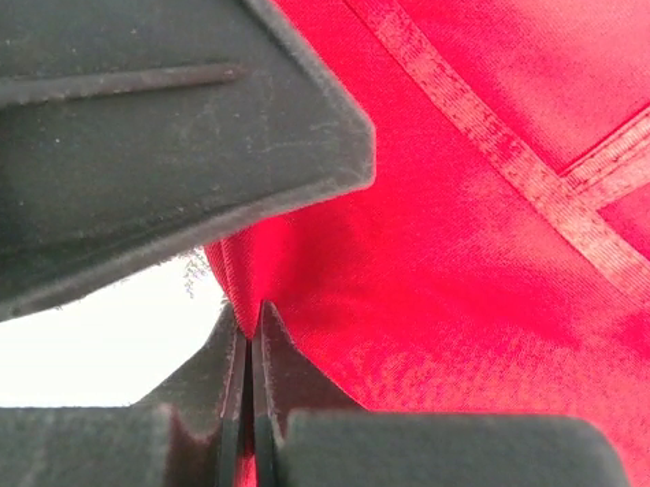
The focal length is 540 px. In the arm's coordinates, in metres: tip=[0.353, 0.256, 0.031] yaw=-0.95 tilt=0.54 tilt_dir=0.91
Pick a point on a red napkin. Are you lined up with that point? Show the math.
Red napkin: pixel (509, 272)
Where the gripper would land: (261, 290)
Gap right in the picture: about 0.069 m
Gap up in the picture: about 0.011 m
Picture right, in the arm's axes = (cos(yaw), sin(yaw)) = (cos(-0.95), sin(-0.95)) = (0.582, -0.813)
Picture up, in the arm's axes = (-sin(yaw), cos(yaw)) = (0.813, 0.582)
Move = gap right * picture right + gap up * picture up = 0.069 * (0.582, -0.813) + 0.011 * (0.813, 0.582) = (0.049, -0.050) m
Target = tip + move = (0.353, 0.256) + (0.049, -0.050) = (0.402, 0.206) m
Distance to move = sqrt(0.049^2 + (-0.050)^2) = 0.070 m
Lined up (within 0.02 m)? 0.070 >= 0.02, so no
